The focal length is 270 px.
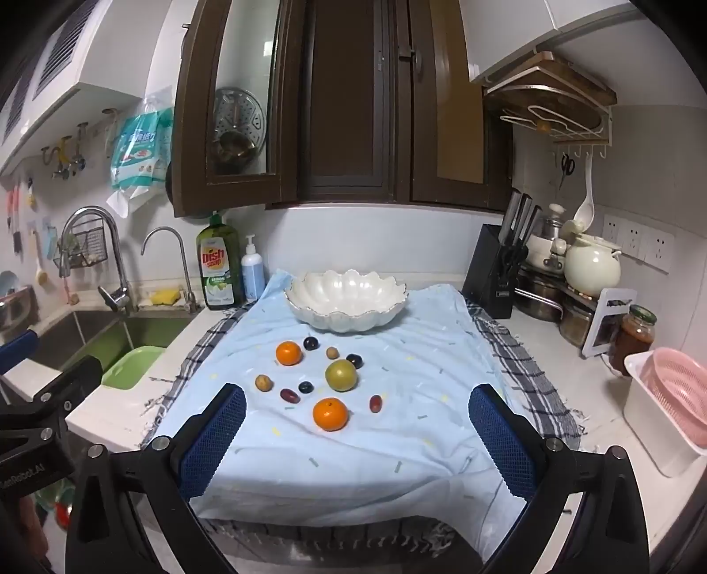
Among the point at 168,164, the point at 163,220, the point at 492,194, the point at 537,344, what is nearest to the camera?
the point at 537,344

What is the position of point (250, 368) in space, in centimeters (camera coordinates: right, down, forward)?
(-18.7, 11.3, 44.3)

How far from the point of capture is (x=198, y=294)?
740 mm

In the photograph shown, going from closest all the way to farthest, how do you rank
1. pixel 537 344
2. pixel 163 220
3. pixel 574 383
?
pixel 574 383
pixel 537 344
pixel 163 220

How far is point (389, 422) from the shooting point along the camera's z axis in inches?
13.62

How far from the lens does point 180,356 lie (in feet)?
1.516

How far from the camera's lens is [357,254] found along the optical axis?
29.69 inches

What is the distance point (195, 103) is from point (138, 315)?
2.142 feet

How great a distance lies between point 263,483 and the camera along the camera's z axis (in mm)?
249

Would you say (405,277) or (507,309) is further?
(405,277)

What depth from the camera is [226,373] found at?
42.4cm

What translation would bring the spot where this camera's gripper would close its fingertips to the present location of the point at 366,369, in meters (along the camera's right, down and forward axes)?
(0.015, 0.075, 0.324)

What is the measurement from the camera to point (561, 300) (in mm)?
578

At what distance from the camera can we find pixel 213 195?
48.3cm

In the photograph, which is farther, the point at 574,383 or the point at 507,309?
the point at 507,309

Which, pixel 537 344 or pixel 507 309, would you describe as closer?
pixel 537 344

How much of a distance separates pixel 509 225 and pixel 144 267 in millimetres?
1083

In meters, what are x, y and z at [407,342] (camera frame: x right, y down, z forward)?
(0.100, 0.078, 0.541)

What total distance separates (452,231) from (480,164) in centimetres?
26.7

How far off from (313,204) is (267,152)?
0.654 feet

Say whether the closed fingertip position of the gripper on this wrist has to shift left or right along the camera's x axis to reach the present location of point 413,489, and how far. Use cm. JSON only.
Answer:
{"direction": "right", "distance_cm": 6.1}

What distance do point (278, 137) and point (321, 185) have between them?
251 millimetres

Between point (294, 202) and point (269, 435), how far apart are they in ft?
2.061

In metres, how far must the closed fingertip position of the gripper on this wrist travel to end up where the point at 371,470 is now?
0.208

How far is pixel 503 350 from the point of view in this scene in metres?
0.506

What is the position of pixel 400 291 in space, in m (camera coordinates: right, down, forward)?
(0.102, -0.030, 0.649)

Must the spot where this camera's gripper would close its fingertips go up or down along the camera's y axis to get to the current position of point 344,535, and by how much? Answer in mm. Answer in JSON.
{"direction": "down", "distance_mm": 210}
